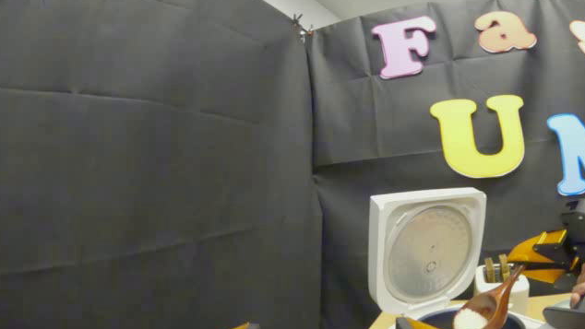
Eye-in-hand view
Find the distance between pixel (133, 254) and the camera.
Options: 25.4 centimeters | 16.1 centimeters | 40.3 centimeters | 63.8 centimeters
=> 63.8 centimeters
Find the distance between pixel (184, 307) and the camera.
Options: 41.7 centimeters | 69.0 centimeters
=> 69.0 centimeters
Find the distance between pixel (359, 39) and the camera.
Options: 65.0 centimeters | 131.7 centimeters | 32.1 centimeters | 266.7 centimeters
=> 131.7 centimeters
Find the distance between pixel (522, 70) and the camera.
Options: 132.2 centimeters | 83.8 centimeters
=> 83.8 centimeters
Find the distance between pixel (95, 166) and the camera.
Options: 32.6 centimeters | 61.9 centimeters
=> 61.9 centimeters
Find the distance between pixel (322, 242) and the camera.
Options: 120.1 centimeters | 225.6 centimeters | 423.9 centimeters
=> 120.1 centimeters
